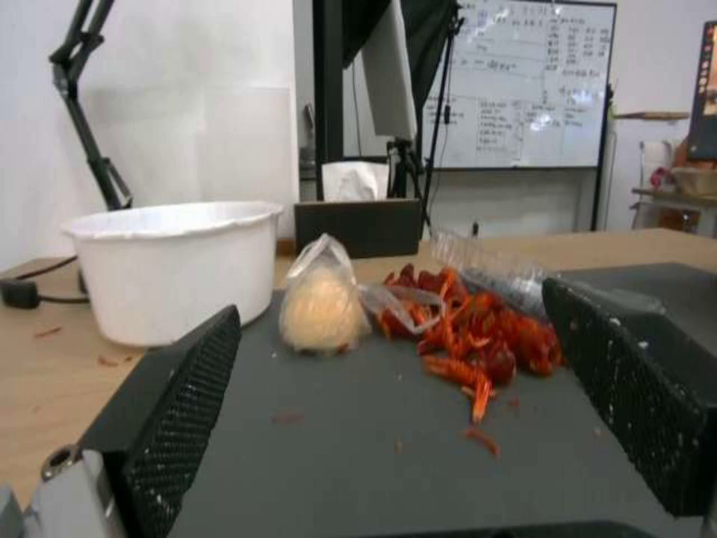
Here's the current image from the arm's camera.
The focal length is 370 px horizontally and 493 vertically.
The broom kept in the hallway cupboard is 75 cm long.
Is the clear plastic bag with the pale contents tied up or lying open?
The bag looks tied up, with its loose ends sticking out.
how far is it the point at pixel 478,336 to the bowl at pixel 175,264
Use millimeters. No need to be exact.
276 millimeters
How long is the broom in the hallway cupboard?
The broom is 75 cm long.
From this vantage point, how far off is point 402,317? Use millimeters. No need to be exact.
About 359 millimeters from the camera.
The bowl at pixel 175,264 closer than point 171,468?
No.
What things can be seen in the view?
There is a white tub, a plastic bag with pale contents, a pile of red pieces, a clear plastic container, a tissue box, a whiteboard, a black jointed arm and a dark grey mat.
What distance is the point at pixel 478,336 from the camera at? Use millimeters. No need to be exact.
Depth: 314 millimeters.
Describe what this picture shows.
A gripper's two black textured fingers reach over a table with a grey mat, where a pile of red crayfish-like pieces and a knotted plastic bag lie near a white tub, with a whiteboard in the background.
